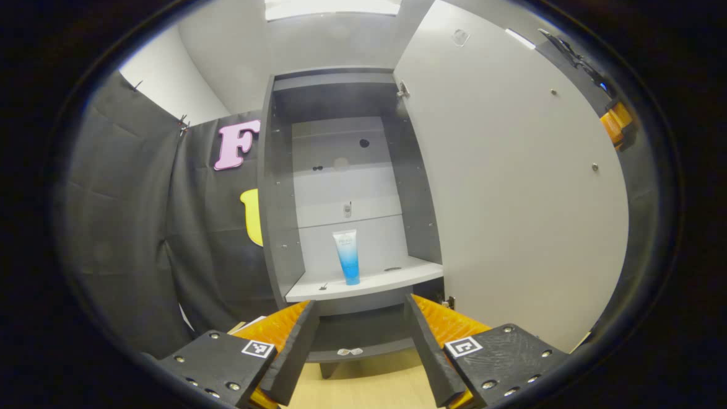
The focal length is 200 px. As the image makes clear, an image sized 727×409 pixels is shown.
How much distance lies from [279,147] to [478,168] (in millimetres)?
502

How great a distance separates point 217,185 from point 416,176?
995mm

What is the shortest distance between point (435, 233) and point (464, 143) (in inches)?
10.36

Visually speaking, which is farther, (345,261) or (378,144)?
(378,144)

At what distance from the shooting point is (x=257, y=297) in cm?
77.3

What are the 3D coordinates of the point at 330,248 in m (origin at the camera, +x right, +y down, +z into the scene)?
(-0.113, 0.170, 0.656)

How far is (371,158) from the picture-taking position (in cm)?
74.6

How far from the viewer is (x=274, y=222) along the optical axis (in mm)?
394

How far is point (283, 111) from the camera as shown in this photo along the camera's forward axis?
589mm

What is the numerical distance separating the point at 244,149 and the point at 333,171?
25.94 inches

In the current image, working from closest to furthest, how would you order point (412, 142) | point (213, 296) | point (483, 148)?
point (483, 148), point (412, 142), point (213, 296)

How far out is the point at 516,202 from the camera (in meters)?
0.205

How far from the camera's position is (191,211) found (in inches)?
30.47

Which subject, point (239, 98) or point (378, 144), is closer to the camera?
point (378, 144)

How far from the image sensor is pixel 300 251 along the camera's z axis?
618mm

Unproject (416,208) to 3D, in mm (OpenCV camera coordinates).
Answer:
(156, 14, 568)

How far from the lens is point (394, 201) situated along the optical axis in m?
0.720

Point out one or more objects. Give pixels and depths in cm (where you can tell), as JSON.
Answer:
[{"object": "grey cabinet", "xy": [280, 183], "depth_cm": 49.2}, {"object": "wooden table", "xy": [366, 393]}]
